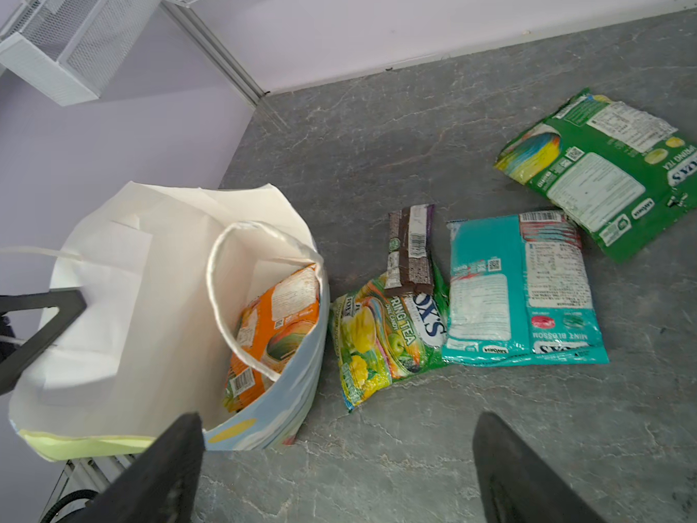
Q: Poking the orange packet near column 278, row 320 so it drifts toward the teal packet near column 522, row 317: left or right side, as the camera sees it?
A: left
Q: Looking from the camera, where would a wedge on the green packet near column 611, row 163 stop it from drifting sideways into the orange packet near column 278, row 320, left or right?
A: left
Q: If the image is covered over from the bottom upward, is the green packet near column 611, row 163 hidden before the orange packet near column 278, row 320?
A: no
Q: To reach the green packet near column 611, row 163 from the image centre, should the gripper move away from or towards the image's right edge?
A: towards
